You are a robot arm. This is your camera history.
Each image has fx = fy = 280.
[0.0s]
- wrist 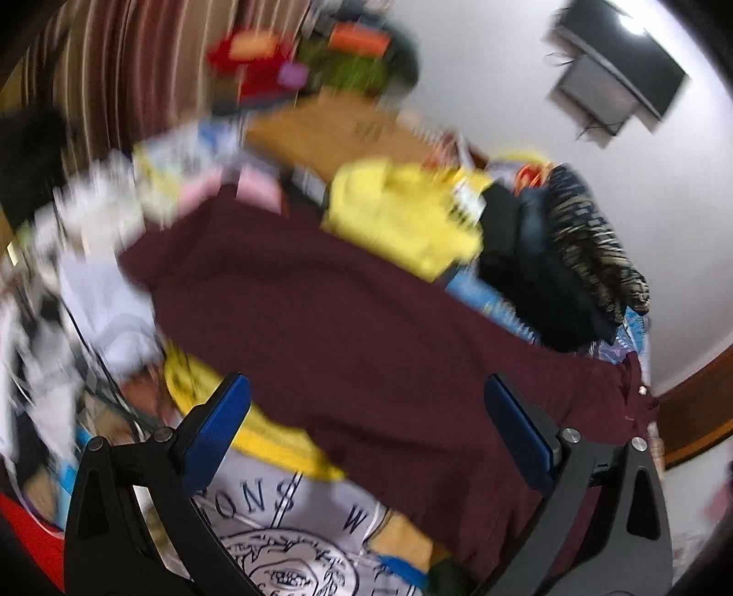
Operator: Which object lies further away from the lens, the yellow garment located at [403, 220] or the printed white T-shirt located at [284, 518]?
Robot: the yellow garment
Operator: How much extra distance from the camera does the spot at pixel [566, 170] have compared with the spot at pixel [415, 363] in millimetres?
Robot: 104mm
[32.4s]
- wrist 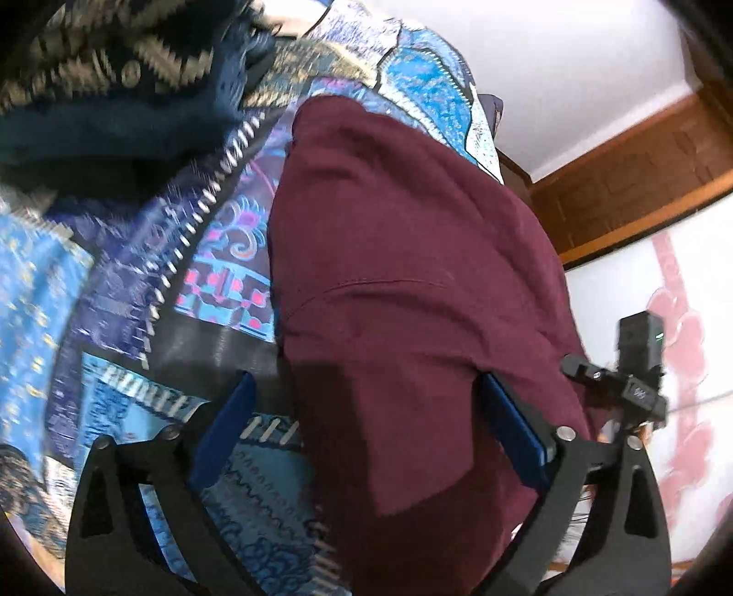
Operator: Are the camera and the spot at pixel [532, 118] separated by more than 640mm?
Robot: yes
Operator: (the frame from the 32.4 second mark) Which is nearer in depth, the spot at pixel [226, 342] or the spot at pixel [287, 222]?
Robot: the spot at pixel [226, 342]
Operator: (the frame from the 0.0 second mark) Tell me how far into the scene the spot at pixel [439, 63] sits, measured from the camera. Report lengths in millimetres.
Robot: 1109mm
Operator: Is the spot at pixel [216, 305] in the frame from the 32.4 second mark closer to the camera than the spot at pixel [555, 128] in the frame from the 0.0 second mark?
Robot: yes
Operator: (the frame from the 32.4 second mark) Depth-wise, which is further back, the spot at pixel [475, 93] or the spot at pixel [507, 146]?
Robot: the spot at pixel [507, 146]
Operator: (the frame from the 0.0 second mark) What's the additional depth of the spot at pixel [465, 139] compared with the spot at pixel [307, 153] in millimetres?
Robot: 891mm
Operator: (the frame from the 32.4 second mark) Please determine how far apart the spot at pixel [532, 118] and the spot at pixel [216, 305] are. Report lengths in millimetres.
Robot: 1955mm
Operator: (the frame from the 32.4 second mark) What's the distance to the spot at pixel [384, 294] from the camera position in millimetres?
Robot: 115mm
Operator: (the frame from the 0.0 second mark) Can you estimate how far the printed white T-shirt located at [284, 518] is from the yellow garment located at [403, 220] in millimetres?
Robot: 324mm
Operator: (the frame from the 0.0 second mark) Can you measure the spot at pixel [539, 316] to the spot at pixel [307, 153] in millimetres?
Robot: 457mm
